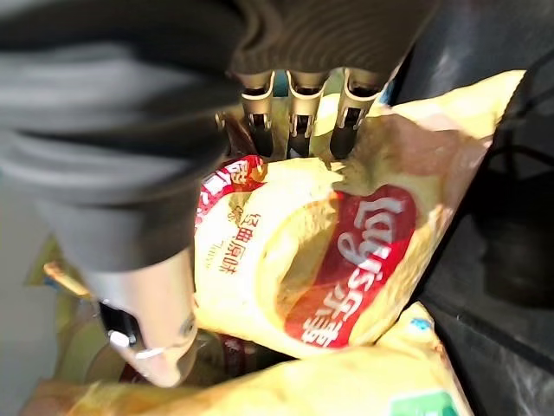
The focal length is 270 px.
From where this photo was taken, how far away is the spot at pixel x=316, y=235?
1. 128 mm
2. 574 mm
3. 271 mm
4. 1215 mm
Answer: 1
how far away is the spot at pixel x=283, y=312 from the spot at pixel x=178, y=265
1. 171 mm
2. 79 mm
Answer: 2
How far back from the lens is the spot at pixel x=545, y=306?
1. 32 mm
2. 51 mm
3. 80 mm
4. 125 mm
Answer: 4
